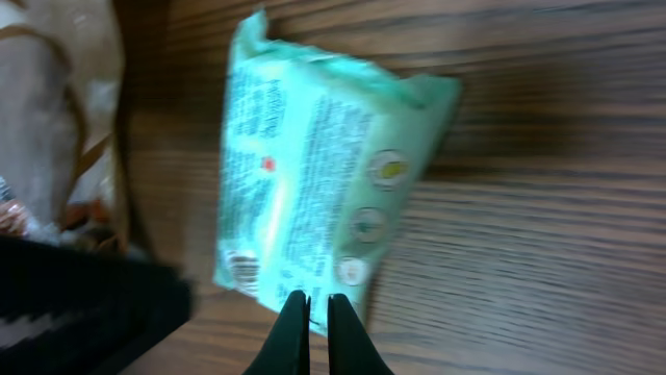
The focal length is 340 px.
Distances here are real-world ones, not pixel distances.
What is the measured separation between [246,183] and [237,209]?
1.3 cm

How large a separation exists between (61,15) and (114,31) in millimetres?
22

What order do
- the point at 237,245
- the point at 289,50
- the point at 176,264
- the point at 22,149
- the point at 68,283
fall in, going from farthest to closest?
the point at 176,264 → the point at 22,149 → the point at 237,245 → the point at 289,50 → the point at 68,283

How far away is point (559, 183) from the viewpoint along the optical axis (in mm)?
105

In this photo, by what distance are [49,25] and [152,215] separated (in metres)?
0.106

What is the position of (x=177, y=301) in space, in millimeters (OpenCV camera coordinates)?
(-51, 39, 112)

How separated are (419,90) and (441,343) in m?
0.105

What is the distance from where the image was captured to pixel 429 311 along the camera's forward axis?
0.455 ft

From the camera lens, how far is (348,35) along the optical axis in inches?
4.70

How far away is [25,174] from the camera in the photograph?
17.2 centimetres

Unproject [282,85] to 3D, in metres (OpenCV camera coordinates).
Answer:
(-0.015, -0.031, 0.105)

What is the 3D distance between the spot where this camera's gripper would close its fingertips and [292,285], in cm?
3.8

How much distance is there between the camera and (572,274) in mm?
111

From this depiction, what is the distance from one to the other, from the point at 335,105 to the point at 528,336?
4.32 inches

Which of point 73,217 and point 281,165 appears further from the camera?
point 73,217

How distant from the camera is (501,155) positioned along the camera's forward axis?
0.360 feet

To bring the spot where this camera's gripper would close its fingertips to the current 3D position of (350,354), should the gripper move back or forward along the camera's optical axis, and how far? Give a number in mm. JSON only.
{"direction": "back", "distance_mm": 34}

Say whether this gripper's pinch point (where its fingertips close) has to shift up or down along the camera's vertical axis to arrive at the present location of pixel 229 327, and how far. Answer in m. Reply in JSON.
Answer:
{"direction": "down", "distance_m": 0.051}

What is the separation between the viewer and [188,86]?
0.159m

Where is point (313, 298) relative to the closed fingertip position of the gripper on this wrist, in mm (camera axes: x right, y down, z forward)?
(-6, 8, 32)

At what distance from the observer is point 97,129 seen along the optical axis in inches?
6.32

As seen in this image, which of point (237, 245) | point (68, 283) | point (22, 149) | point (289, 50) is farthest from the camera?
point (22, 149)

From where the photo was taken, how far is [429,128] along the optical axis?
9.7 centimetres

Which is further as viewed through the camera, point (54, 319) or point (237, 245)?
point (237, 245)

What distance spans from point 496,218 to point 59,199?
0.203 meters

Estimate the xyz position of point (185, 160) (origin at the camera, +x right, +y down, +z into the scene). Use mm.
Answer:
(-76, -13, 176)

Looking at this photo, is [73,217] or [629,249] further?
[73,217]
